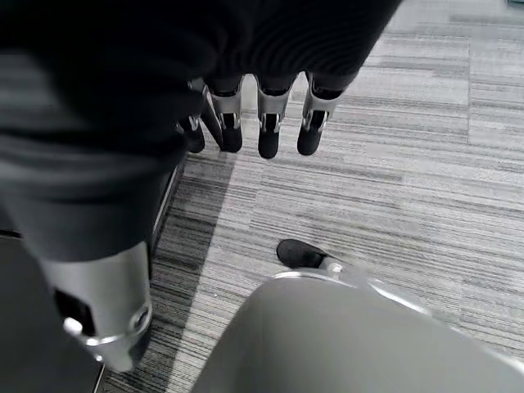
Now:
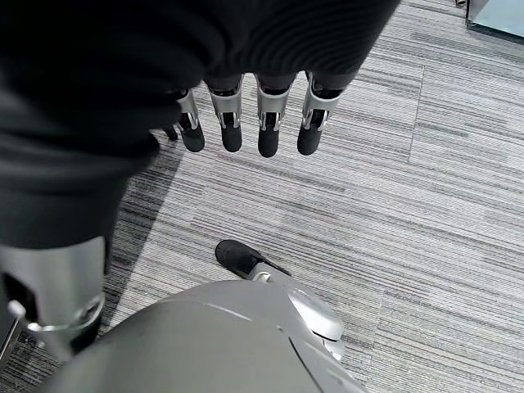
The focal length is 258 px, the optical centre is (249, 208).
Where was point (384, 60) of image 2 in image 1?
[424, 46]
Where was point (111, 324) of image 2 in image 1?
[186, 326]
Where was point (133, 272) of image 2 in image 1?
[201, 275]
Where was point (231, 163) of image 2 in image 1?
[280, 165]
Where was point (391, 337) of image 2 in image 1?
[478, 329]
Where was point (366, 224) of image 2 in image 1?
[431, 212]
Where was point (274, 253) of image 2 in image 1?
[336, 249]
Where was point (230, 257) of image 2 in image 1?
[292, 256]
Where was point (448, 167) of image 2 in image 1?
[513, 143]
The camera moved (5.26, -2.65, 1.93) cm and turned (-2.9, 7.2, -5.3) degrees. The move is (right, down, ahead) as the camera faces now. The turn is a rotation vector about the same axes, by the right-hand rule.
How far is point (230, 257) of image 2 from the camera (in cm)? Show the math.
In image 1: (292, 256)
Lens distortion: small
Without the rotation = (292, 256) rotated by (2.9, -7.2, 5.3) degrees = (255, 244)
Parallax in x = 255 - 230 = 25 px
Pixels from centre = 255 - 249 = 6 px
Depth = (focal length × move right - pixels from centre × move ahead) / parallax = (258 × 5.26 - 6 × 1.93) / 25 = (1357.08 - 11.58) / 25 = 1345.5 / 25 = 53.8 cm
